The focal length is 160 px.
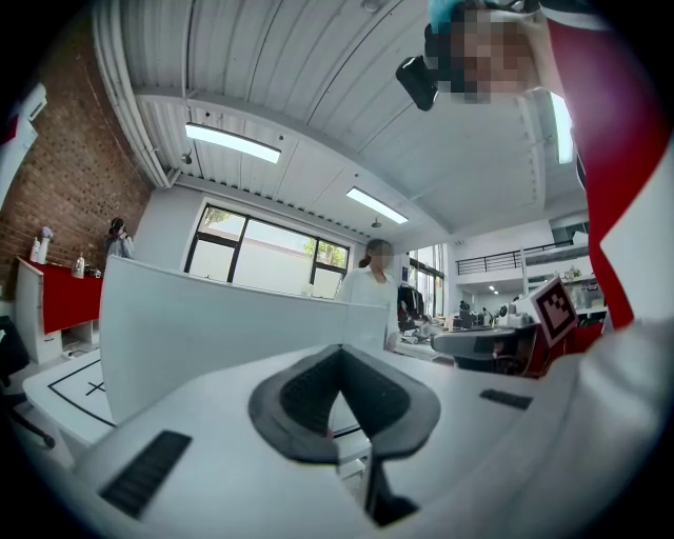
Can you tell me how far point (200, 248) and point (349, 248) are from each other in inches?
133.48

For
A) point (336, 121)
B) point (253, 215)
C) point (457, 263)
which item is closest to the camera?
point (336, 121)

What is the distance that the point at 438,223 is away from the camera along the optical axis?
270.2cm

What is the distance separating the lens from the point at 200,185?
7.301ft

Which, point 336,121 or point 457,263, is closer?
point 336,121

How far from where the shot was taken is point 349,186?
2457mm

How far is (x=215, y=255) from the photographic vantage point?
8.480 feet

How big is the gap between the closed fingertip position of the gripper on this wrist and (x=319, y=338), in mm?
133

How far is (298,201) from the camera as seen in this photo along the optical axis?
2.979m

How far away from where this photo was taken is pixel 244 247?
9.577 ft

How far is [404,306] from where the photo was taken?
14.136 feet

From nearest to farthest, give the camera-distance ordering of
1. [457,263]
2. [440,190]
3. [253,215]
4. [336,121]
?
[336,121], [440,190], [253,215], [457,263]

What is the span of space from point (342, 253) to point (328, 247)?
0.445 meters

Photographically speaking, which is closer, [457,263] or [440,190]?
[440,190]

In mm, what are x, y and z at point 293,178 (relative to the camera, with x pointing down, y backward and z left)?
(-1499, -2350, 735)

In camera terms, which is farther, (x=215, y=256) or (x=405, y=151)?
(x=215, y=256)

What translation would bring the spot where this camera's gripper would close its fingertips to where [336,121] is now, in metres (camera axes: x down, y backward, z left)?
(-1.680, -1.261, 0.027)

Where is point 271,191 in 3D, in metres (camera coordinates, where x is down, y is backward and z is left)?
(-1.485, -2.693, 1.262)

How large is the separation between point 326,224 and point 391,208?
1.704m

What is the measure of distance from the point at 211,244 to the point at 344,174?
8.972ft

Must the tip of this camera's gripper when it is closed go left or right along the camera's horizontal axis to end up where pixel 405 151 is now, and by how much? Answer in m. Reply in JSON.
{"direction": "right", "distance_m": 0.827}

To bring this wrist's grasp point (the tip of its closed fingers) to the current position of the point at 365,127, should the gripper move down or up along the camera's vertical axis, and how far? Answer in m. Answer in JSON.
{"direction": "up", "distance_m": 1.632}

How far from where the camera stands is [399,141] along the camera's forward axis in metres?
1.502

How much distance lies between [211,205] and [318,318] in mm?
3734

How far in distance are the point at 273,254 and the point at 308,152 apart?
211.7 cm

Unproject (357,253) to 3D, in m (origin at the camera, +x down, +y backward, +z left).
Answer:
(-0.436, -4.177, -0.514)

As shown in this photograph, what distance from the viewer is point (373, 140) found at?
5.081 feet
